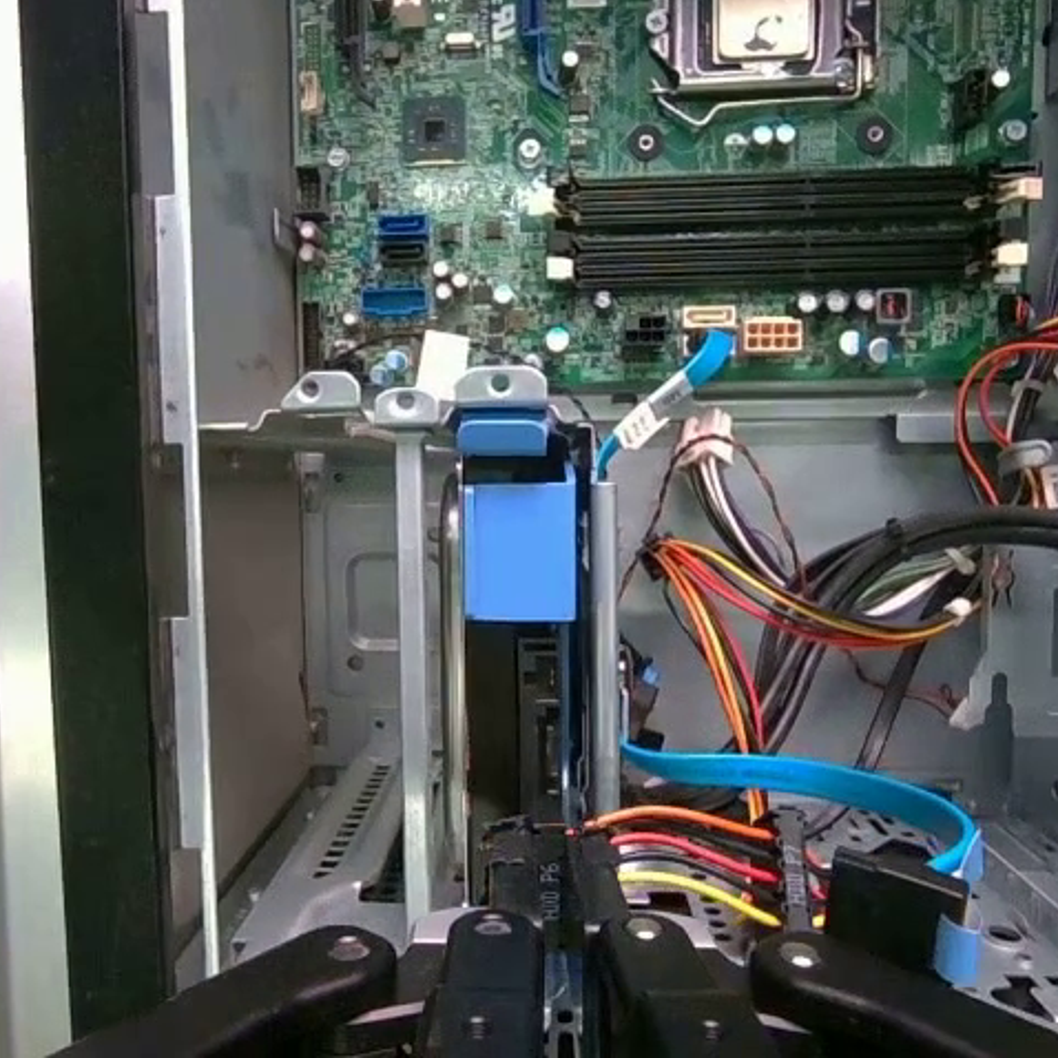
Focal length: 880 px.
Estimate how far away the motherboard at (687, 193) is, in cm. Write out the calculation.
True size ≈ 23.7 cm
Edges: (299, 193), (1039, 193)
Apparent size = 1039 - 299 = 740 px
Distance from the camera = focal length * true size / apparent size = 880 * 23.7 / 740 = 28.2 cm
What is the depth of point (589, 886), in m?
0.132
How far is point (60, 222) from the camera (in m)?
0.153
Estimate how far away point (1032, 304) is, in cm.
28.9
